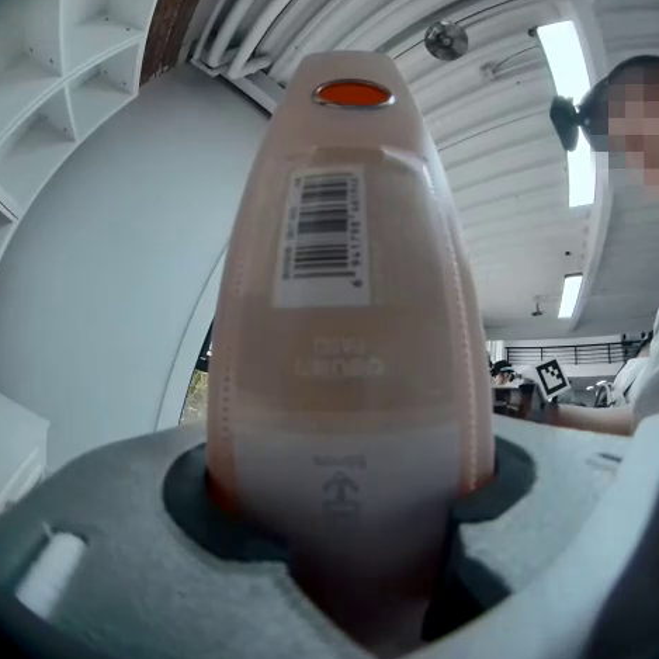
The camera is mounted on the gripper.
Do you know how wide the barcode label near (322,266) is in centimeters? Round it. Just the number. 3
